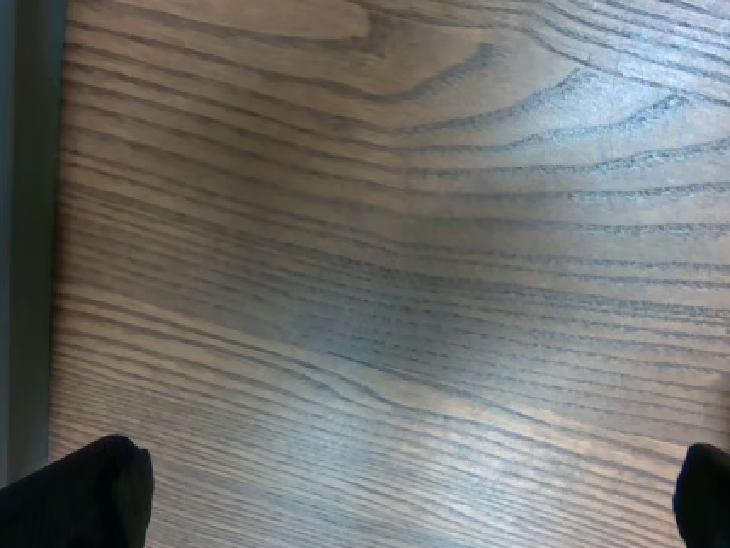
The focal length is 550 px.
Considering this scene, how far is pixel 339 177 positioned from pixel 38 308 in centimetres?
12.6

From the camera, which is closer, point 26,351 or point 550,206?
point 550,206

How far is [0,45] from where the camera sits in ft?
0.510

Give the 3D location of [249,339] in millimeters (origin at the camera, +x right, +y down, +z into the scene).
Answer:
(-44, 25, 219)

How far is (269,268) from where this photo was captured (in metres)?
0.208

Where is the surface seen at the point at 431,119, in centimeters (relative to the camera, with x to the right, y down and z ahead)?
(2.2, -5.1, 18.1)

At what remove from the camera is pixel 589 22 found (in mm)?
163

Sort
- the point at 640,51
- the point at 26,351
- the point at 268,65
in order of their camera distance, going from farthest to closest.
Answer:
the point at 26,351 > the point at 268,65 > the point at 640,51

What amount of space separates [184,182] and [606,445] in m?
0.186

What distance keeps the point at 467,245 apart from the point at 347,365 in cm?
6.6

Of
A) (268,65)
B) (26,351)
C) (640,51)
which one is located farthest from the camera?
(26,351)

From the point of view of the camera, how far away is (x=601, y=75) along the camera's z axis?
16.7 centimetres

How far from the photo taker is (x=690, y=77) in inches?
6.38

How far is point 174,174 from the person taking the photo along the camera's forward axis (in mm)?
203

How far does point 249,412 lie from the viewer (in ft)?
0.753

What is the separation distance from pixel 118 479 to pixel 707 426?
19.9cm

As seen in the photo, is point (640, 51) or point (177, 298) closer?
point (640, 51)

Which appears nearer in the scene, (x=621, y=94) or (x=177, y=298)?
(x=621, y=94)

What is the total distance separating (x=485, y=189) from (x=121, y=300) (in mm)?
146

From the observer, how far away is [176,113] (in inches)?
7.70

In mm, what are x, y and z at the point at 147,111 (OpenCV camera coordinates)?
(-75, -56, 197)

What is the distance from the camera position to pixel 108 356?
0.233 metres

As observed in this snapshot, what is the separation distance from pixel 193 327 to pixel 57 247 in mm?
60
